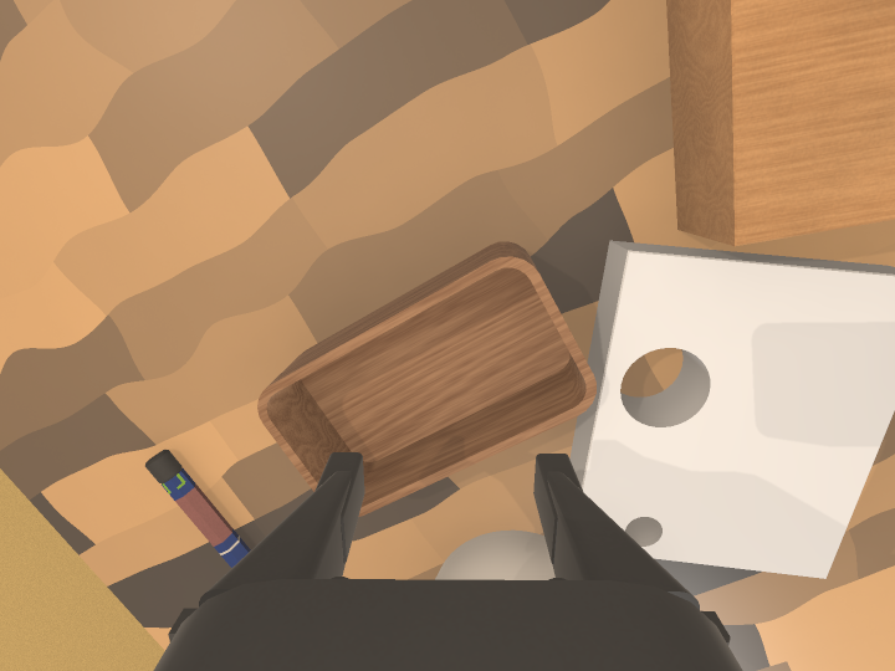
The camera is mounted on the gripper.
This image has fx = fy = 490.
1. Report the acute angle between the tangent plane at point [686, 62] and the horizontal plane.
90 deg
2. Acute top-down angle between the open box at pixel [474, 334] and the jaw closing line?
31 deg
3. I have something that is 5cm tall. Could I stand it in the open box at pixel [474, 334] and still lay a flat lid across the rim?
no
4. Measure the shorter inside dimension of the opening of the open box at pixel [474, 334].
5cm
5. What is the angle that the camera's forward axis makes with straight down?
19 deg
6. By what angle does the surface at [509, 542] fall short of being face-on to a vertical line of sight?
76 deg
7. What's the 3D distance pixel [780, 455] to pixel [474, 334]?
12cm
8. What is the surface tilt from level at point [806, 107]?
0 deg
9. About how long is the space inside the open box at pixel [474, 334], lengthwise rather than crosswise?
10cm
